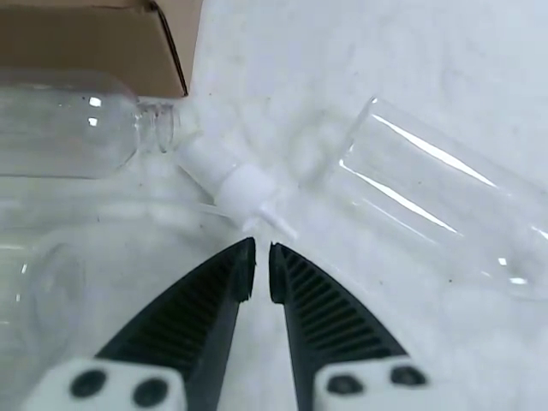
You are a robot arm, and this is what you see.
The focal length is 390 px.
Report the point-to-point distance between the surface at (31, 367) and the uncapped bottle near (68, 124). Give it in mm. 103 millimeters
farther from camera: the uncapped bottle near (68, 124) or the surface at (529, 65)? The surface at (529, 65)
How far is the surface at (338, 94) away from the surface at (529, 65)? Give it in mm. 116 millimeters
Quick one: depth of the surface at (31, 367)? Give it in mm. 149 millimeters
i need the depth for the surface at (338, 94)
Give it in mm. 202 millimeters
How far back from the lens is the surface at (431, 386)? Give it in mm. 74 millimeters
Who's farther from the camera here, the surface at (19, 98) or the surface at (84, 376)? The surface at (19, 98)
